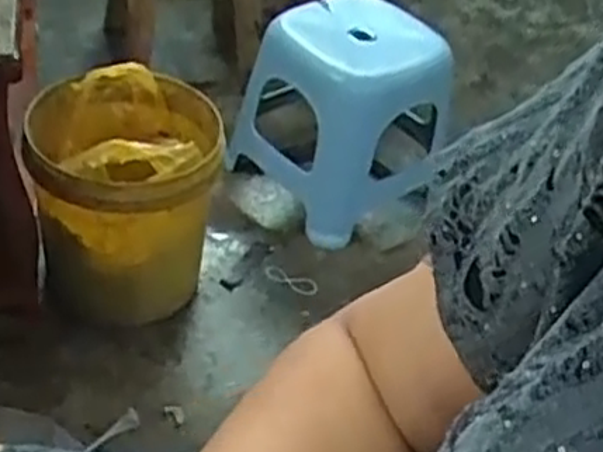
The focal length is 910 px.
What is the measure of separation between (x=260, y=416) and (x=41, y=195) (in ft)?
2.78

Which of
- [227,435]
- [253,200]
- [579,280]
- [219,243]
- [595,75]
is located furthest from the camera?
[253,200]

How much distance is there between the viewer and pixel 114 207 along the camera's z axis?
3.787ft

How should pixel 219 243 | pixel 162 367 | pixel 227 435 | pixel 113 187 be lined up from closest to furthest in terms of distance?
pixel 227 435
pixel 113 187
pixel 162 367
pixel 219 243

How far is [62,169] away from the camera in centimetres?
113.3

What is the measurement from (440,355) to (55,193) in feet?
2.87

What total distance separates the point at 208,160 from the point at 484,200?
0.94m

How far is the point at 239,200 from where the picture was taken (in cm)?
161.5

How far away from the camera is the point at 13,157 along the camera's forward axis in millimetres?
1153

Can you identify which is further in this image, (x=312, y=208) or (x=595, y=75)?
(x=312, y=208)

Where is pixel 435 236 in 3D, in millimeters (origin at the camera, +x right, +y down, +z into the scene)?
(47, 4, 327)

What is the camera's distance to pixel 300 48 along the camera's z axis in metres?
1.48

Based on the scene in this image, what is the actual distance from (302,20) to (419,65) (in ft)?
0.66

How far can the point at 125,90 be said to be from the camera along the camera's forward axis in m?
1.29

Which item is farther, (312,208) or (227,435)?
(312,208)

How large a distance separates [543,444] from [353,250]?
4.477 feet

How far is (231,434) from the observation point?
0.35 metres

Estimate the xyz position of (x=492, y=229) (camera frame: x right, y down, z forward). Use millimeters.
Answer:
(61, 1, 298)

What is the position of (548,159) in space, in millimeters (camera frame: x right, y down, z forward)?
(74, -20, 278)

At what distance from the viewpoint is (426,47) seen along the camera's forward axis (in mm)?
1503

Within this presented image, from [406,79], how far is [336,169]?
17.8cm

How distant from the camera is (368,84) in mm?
1422

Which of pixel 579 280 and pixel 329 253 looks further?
pixel 329 253
